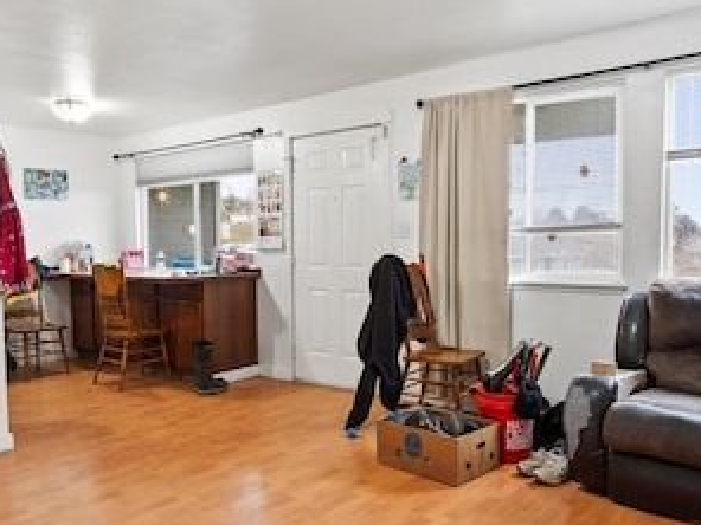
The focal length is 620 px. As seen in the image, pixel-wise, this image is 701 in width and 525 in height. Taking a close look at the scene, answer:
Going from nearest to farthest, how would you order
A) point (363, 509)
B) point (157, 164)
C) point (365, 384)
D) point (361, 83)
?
point (363, 509) → point (365, 384) → point (361, 83) → point (157, 164)

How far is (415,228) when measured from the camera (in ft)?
15.2

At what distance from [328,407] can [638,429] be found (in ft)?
7.26

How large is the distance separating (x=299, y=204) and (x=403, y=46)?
1.84m

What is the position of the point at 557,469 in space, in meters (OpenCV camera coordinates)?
(0.98, 0.97, 3.17)

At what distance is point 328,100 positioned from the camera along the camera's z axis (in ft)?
16.6

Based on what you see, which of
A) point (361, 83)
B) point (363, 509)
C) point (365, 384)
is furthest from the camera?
point (361, 83)

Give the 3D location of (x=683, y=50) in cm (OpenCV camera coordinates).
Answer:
(183, -119, 345)

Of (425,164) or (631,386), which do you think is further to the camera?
(425,164)

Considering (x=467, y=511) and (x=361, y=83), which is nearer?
(x=467, y=511)

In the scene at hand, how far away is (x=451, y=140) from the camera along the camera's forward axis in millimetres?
4271

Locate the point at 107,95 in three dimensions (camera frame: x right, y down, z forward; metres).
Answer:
(-2.01, -1.39, 4.89)

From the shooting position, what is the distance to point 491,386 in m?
3.52

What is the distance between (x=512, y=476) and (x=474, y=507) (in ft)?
1.46

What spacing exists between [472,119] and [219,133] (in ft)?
8.97

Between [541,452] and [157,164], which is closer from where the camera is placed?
[541,452]

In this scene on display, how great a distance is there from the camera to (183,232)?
22.0ft

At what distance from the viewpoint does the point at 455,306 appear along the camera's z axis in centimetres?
429

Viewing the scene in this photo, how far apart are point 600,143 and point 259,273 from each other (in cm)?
308

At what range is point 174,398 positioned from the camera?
4.78 m

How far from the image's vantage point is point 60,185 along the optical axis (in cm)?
639

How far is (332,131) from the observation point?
5.02 m

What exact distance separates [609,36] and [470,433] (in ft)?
8.03
